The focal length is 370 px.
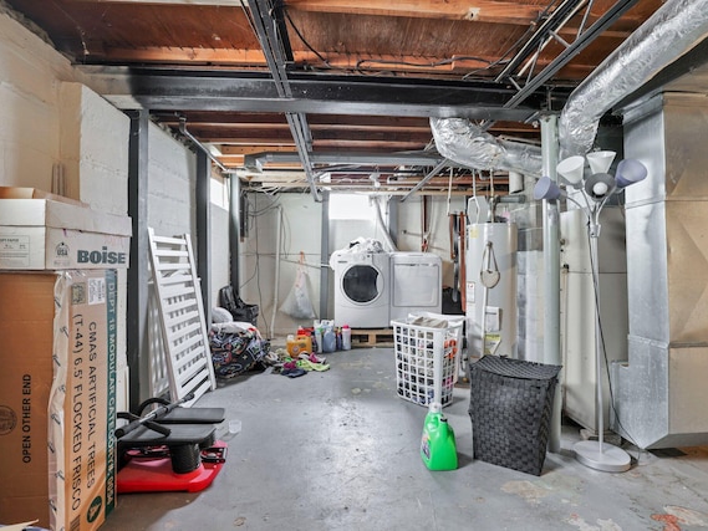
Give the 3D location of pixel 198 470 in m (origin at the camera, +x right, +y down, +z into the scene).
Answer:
(-0.75, 0.99, 1.83)

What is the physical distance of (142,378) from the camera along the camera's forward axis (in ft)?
8.59

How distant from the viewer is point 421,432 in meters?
2.31

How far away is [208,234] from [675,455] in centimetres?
392

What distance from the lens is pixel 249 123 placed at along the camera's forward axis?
9.59 feet

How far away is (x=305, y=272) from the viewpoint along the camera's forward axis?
216 inches

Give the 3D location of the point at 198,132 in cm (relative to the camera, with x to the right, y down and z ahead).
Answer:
(-133, -114, 325)

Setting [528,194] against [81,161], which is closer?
[81,161]

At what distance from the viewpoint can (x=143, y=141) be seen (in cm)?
244

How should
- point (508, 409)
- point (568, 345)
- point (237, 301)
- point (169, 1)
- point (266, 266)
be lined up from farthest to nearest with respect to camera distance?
point (266, 266) → point (237, 301) → point (568, 345) → point (508, 409) → point (169, 1)

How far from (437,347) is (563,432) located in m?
0.92

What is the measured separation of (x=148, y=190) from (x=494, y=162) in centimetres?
248

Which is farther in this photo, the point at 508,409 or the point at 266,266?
the point at 266,266

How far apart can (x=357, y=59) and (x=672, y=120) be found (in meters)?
1.67

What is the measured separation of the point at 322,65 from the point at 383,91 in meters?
0.37

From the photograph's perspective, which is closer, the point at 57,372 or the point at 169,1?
the point at 57,372

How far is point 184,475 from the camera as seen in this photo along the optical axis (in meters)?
1.80

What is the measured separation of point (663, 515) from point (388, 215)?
4.44m

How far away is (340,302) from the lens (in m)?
4.62

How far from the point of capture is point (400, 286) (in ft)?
15.1

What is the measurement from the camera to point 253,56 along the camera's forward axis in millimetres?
2053

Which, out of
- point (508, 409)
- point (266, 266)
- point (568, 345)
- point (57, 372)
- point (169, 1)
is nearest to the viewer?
point (57, 372)

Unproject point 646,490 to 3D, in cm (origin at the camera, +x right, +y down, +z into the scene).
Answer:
(137, 105, 167)
